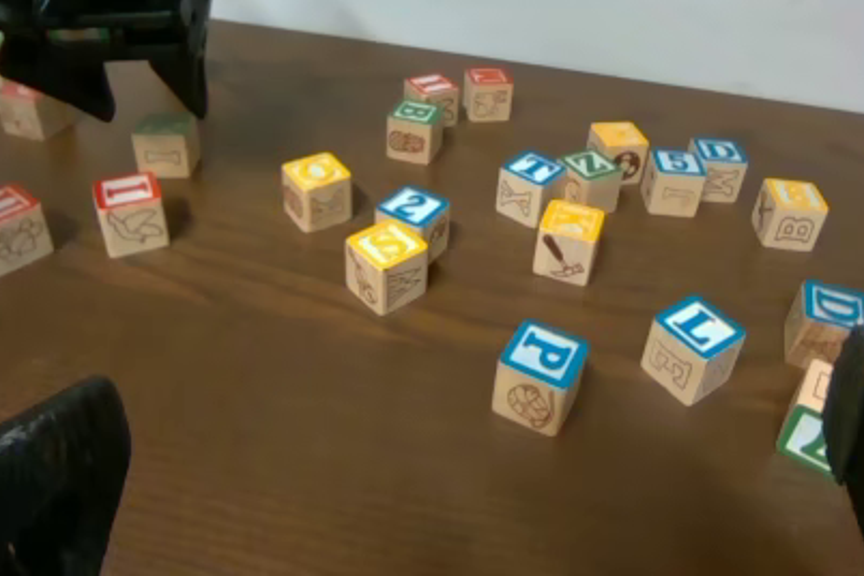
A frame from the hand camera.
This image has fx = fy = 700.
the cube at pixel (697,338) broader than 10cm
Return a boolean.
False
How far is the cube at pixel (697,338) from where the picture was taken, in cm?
30.2
